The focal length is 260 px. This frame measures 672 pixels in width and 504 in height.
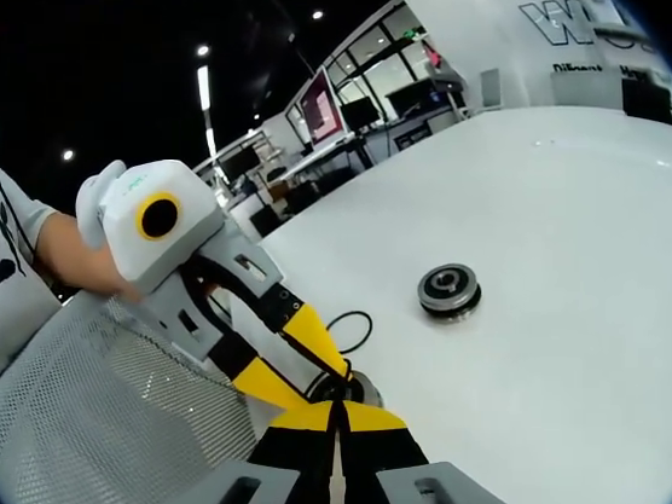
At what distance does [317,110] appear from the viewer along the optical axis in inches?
31.55

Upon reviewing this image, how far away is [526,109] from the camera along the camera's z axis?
664 mm

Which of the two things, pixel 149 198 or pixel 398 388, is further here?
pixel 398 388

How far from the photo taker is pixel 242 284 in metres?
0.15

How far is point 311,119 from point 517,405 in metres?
1.00

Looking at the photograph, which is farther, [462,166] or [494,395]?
[462,166]

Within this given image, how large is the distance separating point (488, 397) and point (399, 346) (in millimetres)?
71

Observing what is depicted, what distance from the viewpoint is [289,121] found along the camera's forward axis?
4.75 metres

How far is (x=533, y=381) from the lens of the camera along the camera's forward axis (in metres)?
0.09

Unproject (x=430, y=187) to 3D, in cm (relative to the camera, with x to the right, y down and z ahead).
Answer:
(14.6, -10.1, 36.9)

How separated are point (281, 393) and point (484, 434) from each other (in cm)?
10.4

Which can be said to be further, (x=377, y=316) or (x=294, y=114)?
(x=294, y=114)

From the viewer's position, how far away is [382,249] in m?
0.28

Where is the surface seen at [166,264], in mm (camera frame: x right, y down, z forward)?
(-100, 5, 127)

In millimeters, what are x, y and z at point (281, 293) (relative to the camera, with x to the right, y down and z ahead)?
(-32, 23, 144)

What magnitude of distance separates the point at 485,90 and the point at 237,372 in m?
2.51

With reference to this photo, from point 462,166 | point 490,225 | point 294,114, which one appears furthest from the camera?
point 294,114

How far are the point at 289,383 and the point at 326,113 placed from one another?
81.3 cm

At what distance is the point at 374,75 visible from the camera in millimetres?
3381

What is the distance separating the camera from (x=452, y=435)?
9.0cm

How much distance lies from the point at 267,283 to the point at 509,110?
1.12 metres

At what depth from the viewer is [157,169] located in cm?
10.6

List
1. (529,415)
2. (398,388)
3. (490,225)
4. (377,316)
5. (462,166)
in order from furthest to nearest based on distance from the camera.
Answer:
1. (462,166)
2. (490,225)
3. (377,316)
4. (398,388)
5. (529,415)
